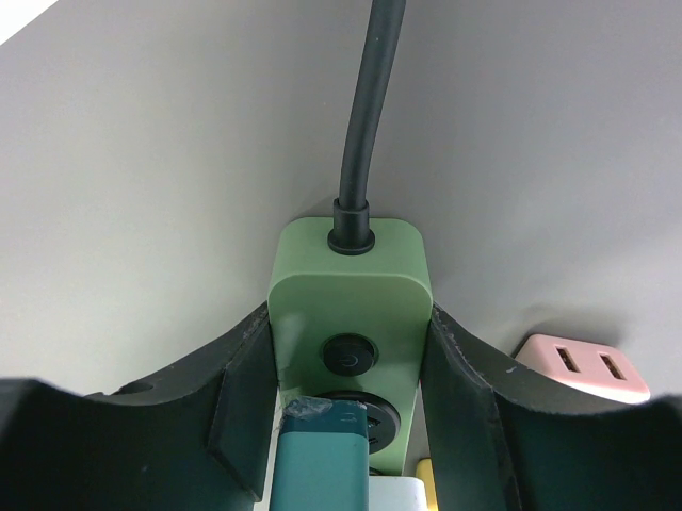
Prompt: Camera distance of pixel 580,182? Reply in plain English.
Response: Somewhere near 4.8 inches.

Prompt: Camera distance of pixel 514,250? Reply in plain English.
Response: Somewhere near 5.4 inches.

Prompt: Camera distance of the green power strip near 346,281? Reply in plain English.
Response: Somewhere near 4.4 inches.

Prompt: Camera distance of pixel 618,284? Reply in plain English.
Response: Somewhere near 5.7 inches.

